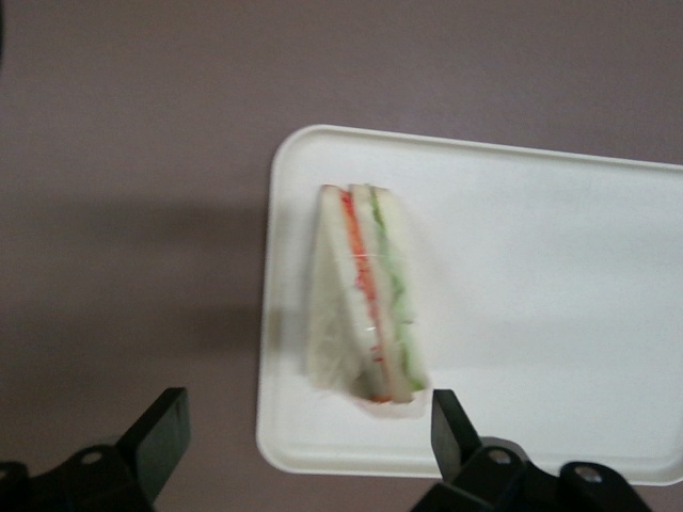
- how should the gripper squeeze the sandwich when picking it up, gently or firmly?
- gently
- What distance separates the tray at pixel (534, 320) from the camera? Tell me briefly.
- The tray at pixel (534, 320) sits about 33.2 cm away.
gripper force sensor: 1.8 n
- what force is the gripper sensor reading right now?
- 1.8 n
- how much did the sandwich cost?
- i can't tell the price from a photo.
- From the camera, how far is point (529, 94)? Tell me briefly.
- I'd say 29.7 cm.
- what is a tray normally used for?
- it's used for holding or carrying things like food.
